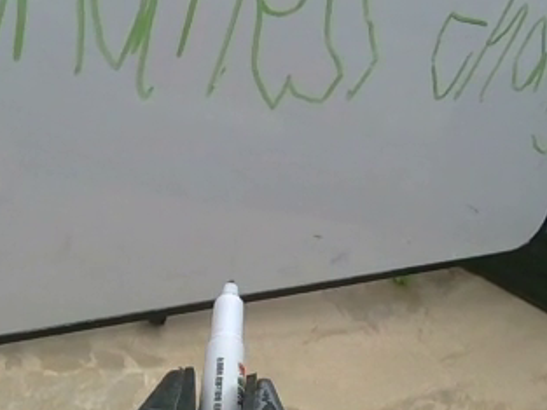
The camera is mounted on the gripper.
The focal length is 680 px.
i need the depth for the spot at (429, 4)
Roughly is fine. Approximately 34 centimeters.
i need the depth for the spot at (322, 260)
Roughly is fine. Approximately 37 centimeters.
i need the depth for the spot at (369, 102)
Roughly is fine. Approximately 34 centimeters.
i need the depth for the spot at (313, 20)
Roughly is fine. Approximately 31 centimeters.
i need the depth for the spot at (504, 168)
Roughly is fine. Approximately 40 centimeters.
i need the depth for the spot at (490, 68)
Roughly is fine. Approximately 37 centimeters.
